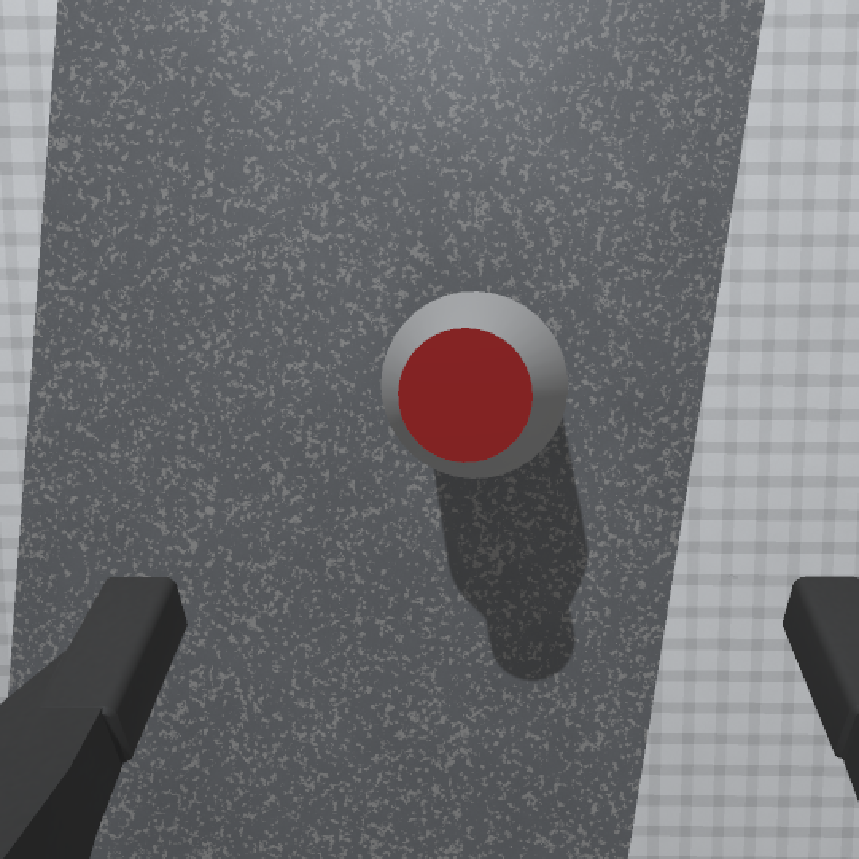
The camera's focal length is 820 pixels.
How far left/right must the TCP travel to sit in line with the bottle? [centimeters] 0.3 centimetres to the left
The bottle: how far in front of the fingers, along the direction the hand points? [centimeters] 8.7 centimetres
How far are the gripper fingertips from the spot at pixel column 256, row 147? [centimeters] 25.9 centimetres
